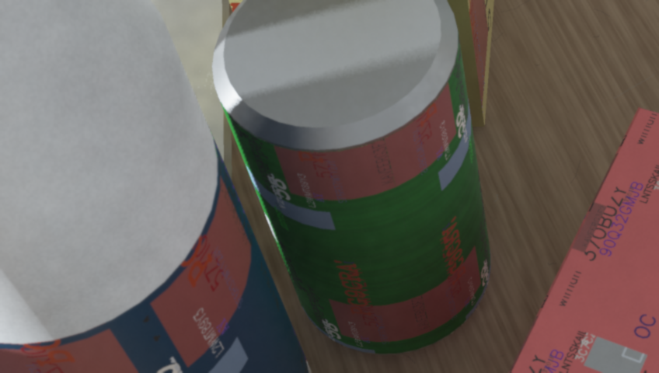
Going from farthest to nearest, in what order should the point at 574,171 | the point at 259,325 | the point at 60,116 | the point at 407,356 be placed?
the point at 574,171, the point at 407,356, the point at 259,325, the point at 60,116

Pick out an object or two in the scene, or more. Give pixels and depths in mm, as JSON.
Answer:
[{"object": "can", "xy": [361, 162], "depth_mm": 337}]

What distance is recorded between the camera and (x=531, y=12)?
49.9 centimetres

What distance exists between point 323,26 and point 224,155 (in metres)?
0.131

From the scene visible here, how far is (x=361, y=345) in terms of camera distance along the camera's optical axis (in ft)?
1.382

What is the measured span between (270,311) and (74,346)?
0.069 meters

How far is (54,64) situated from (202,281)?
7.2 centimetres

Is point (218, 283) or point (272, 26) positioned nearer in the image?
point (218, 283)

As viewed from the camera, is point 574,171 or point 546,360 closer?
point 546,360

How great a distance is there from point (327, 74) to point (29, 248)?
11.4 centimetres

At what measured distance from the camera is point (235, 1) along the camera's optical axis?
1.416 ft

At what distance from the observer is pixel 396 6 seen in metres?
0.349

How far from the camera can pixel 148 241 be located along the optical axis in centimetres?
26.8

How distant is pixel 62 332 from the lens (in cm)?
27.4

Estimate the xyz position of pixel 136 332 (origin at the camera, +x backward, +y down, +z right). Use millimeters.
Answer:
(-284, 31, -41)

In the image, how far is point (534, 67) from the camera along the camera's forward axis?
484mm

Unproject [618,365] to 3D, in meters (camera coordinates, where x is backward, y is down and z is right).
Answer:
(-0.329, 0.045, 0.072)

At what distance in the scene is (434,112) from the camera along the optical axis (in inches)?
13.30
